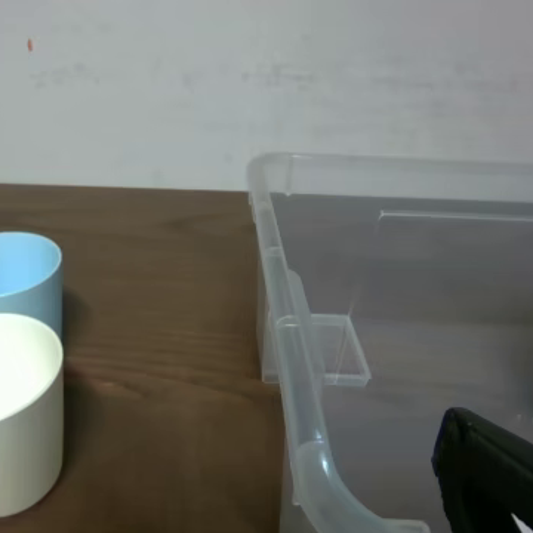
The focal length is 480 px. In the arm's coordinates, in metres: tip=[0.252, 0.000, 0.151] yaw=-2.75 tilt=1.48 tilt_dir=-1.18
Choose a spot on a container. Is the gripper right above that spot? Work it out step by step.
Container: at (433, 259)
Going straight down, the gripper lands: below the picture
Gap right in the picture ~ 0.181 m
Gap up in the picture ~ 0.245 m
Picture right, in the arm's axes = (cos(yaw), sin(yaw)) = (cos(-2.75), sin(-2.75)) = (-0.924, -0.382)
Picture up, in the arm's axes = (-sin(yaw), cos(yaw)) = (0.382, -0.924)
Move = gap right * picture right + gap up * picture up = 0.181 * (-0.924, -0.382) + 0.245 * (0.382, -0.924) = (-0.074, -0.296) m
Goal = tip + move = (0.252, 0.000) + (-0.074, -0.296) = (0.178, -0.296) m
Distance to move = sqrt((-0.074)**2 + (-0.296)**2) = 0.305 m
Lined up (within 0.02 m)? 0.305 >= 0.02, so no
